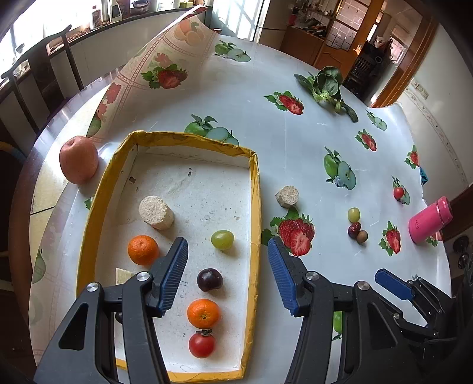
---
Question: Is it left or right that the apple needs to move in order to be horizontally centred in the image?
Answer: right

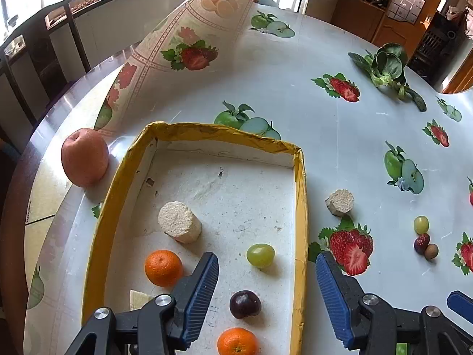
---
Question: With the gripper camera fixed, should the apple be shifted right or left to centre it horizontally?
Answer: right

